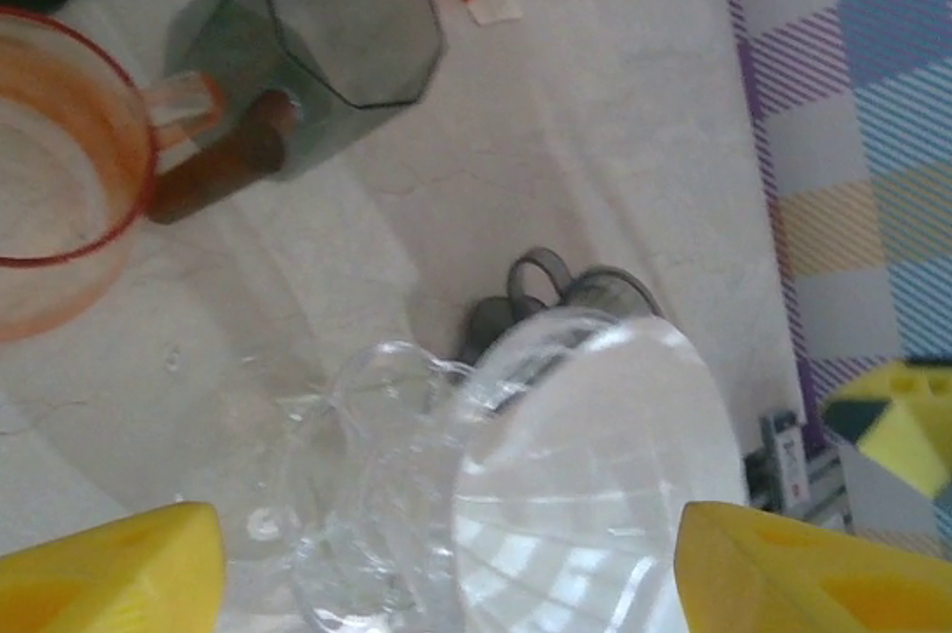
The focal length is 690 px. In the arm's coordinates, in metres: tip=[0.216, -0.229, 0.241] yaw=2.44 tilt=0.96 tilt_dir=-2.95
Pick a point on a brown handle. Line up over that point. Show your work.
Brown handle: at (251, 152)
Where the gripper would land: (55, 481)
Error right in the image ≈ 0.025 m
Error up in the image ≈ 0.106 m
Image right, in the arm's axes = (cos(yaw), sin(yaw)) = (cos(2.44), sin(2.44)) = (-0.764, 0.645)
Image up, in the arm's axes = (-sin(yaw), cos(yaw)) = (-0.645, -0.764)
Move = error right · image right + error up · image up = 0.025 · (-0.764, 0.645) + 0.106 · (-0.645, -0.764) = (-0.087, -0.065) m
Goal = tip + move = (0.216, -0.229) + (-0.087, -0.065) = (0.129, -0.294) m
Length of the move = √((-0.087)² + (-0.065)²) = 0.109 m
Lined up already (within 0.02 m)? 0.109 ≥ 0.02, so no
